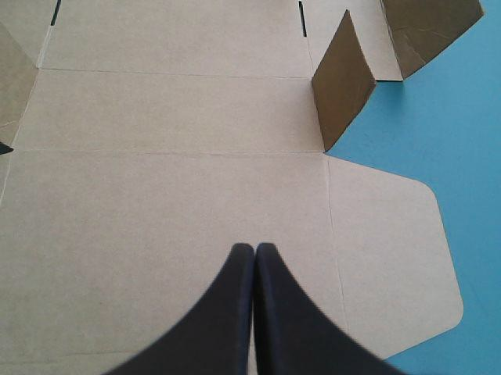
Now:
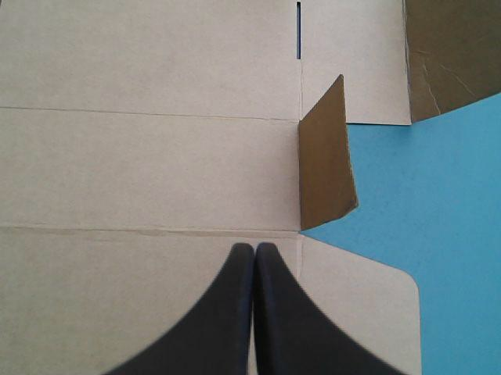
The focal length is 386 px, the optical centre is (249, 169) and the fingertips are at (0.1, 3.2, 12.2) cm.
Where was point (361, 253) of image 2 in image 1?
[380, 168]
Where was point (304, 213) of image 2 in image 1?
[326, 135]
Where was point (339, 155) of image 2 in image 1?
[354, 60]
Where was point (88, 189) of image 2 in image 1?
[138, 125]
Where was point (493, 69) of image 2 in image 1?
[460, 14]
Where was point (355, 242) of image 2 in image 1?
[373, 164]
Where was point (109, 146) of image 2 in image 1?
[154, 96]
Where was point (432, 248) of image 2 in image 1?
[440, 167]
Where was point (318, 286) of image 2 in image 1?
[347, 194]
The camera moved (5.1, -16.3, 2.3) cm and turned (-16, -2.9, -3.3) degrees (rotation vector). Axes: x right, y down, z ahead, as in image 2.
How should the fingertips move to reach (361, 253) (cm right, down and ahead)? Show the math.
In image 1: (380, 168)
Lens distortion: small
With the camera's turn undone = (380, 168) rotated by (16, 2.9, 3.3) degrees = (411, 65)
Parallax in y = 65 − 253 = -188 px
Pixels from centre = 65 − 169 = -104 px
Depth = (focal length × move down − pixels from centre × move ahead) / parallax = (386 × (-16.3) − (-104) × 2.3) / (-188) = (-6291.8 − (-239.2)) / (-188) = -6052.6 / (-188) = 32.2 cm
Right of the camera = (x − centre x) × depth / focal length = (361 − 249) × 32.2 / 386 = 9.3 cm
Down from the camera = (y − centre y) × depth / focal length = (253 − 169) × 32.2 / 386 = 7.0 cm
From the fingertips = (right, down, depth) − fingertips = (9.3, 7.0, 32.2) − (0.1, 3.2, 12.2) = (9.2, 3.8, 20.0) cm
Is that point where the fingertips would close? no
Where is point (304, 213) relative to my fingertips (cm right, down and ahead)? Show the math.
In image 1: (326, 135)
Lens distortion: small
With the camera's turn undone = (326, 135) rotated by (16, 2.9, 3.3) degrees = (358, 25)
Parallax in y = 25 − 213 = -188 px
Pixels from centre = 25 − 169 = -144 px
Depth = (focal length × move down − pixels from centre × move ahead) / parallax = (386 × (-16.3) − (-144) × 2.3) / (-188) = (-6291.8 − (-331.2)) / (-188) = -5960.6 / (-188) = 31.7 cm
Right of the camera = (x − centre x) × depth / focal length = (304 − 249) × 31.7 / 386 = 4.5 cm
Down from the camera = (y − centre y) × depth / focal length = (213 − 169) × 31.7 / 386 = 3.6 cm
From the fingertips = (right, down, depth) − fingertips = (4.5, 3.6, 31.7) − (0.1, 3.2, 12.2) = (4.4, 0.4, 19.5) cm
Is that point where the fingertips would close? no
